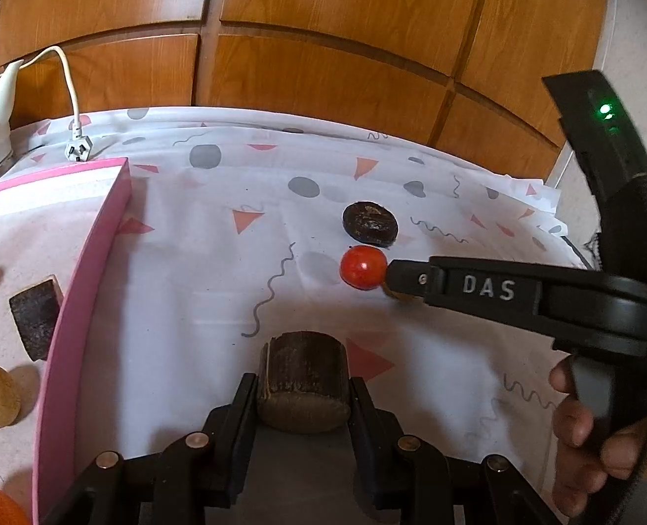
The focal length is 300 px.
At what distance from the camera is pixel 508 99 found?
1.444 ft

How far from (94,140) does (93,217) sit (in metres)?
0.220

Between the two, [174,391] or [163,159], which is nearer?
[174,391]

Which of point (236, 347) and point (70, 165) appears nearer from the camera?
point (236, 347)

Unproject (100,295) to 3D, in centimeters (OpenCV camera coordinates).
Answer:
(-11.2, 1.3, 12.3)

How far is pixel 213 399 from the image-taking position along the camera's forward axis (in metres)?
0.104

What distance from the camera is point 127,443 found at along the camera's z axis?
7.7 centimetres

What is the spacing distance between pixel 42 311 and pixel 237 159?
22.8cm

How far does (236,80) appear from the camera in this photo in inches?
14.04

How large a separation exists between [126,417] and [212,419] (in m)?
0.040

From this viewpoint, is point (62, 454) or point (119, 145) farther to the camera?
point (119, 145)

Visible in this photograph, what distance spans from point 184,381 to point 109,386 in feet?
0.108

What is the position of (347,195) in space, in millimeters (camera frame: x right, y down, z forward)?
(24, -66, 291)

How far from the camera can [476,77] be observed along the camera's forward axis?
407mm

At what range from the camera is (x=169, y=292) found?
140mm

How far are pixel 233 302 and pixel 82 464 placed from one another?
0.105m

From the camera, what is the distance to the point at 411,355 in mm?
153

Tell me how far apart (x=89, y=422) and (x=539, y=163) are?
32.34 inches

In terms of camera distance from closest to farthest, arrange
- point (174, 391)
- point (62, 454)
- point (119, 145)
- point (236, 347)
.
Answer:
point (62, 454) → point (174, 391) → point (236, 347) → point (119, 145)

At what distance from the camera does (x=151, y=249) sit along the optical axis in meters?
0.161

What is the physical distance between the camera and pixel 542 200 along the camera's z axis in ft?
1.594

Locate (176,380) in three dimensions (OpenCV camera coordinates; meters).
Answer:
(-0.059, 0.046, 0.105)

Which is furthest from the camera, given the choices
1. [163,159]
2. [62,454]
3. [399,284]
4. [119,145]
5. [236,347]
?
[119,145]
